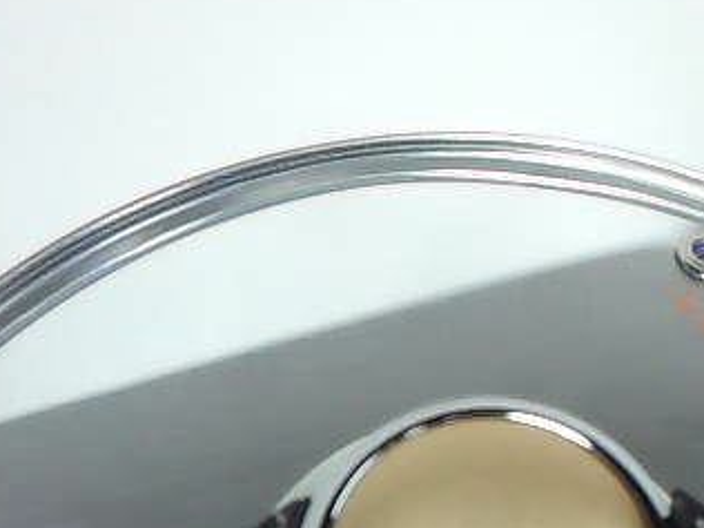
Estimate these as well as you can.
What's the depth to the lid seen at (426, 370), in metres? It's roughly 0.764 metres from the lens.
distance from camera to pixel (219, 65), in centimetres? About 70.9 centimetres from the camera.
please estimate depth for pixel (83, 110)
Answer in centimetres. Roughly 70.8 centimetres from the viewpoint.
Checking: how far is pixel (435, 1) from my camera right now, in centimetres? Estimated at 71.2 centimetres.
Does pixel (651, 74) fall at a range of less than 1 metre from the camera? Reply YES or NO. YES
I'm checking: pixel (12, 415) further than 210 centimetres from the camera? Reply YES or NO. NO
